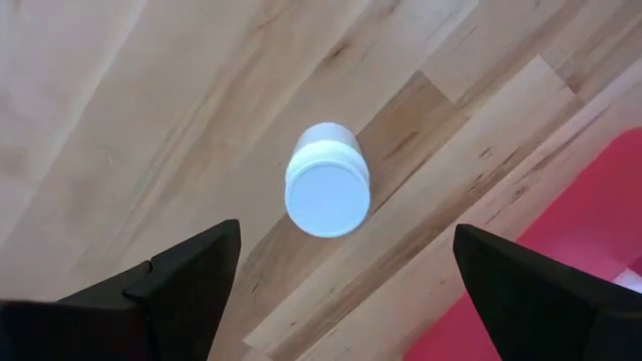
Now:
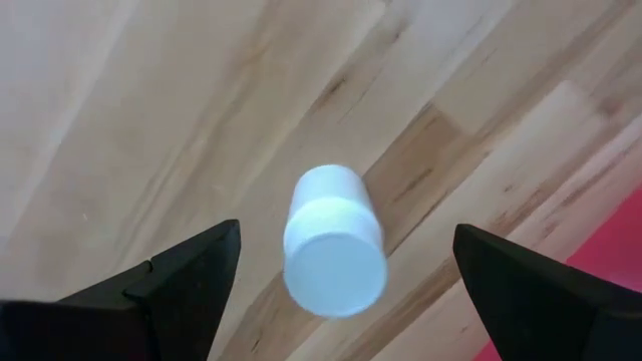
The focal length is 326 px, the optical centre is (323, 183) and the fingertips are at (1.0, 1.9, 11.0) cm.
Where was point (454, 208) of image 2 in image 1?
[437, 168]
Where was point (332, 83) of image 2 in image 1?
[335, 48]
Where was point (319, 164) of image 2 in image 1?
[319, 122]
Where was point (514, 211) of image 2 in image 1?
[489, 173]
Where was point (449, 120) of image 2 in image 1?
[435, 87]
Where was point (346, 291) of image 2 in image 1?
[336, 216]
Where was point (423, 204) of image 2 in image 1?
[409, 163]
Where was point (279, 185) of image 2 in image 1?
[283, 140]
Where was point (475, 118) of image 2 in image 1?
[458, 87]
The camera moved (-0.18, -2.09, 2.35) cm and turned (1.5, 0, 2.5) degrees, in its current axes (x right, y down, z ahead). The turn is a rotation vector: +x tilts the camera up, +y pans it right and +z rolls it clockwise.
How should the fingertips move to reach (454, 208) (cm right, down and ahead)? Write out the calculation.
In image 1: (437, 168)
Lens distortion: small
Without the rotation = (437, 168) rotated by (-1.5, 0, -2.5) degrees = (436, 172)
Disparity in y = 172 - 208 = -36 px
Pixels from centre = 172 - 183 = -11 px
Depth = (focal length * move down - pixels from centre * move ahead) / disparity = (326 * (-2.09) - (-11) * 2.35) / (-36) = (-681.34 - (-25.85)) / (-36) = -655.49 / (-36) = 18.2 cm
Right of the camera = (x - centre x) * depth / focal length = (454 - 323) * 18.2 / 326 = 7.3 cm
Down from the camera = (y - centre y) * depth / focal length = (208 - 183) * 18.2 / 326 = 1.4 cm
Offset = (right, down, depth) - fingertips = (7.3, 1.4, 18.2) - (1.0, 1.9, 11.0) = (6.3, -0.5, 7.2) cm
Between the fingers? no
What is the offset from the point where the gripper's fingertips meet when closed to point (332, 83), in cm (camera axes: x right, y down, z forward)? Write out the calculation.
In image 1: (335, 48)
Lens distortion: small
Without the rotation = (335, 48) rotated by (-1.5, 0, -2.5) degrees = (329, 58)
Disparity in y = 58 - 83 = -25 px
Pixels from centre = 58 - 183 = -125 px
Depth = (focal length * move down - pixels from centre * move ahead) / disparity = (326 * (-2.09) - (-125) * 2.35) / (-25) = (-681.34 - (-293.75)) / (-25) = -387.59 / (-25) = 15.5 cm
Right of the camera = (x - centre x) * depth / focal length = (332 - 323) * 15.5 / 326 = 0.4 cm
Down from the camera = (y - centre y) * depth / focal length = (83 - 183) * 15.5 / 326 = -4.8 cm
Offset = (right, down, depth) - fingertips = (0.4, -4.8, 15.5) - (1.0, 1.9, 11.0) = (-0.6, -6.7, 4.5) cm
Between the fingers? no
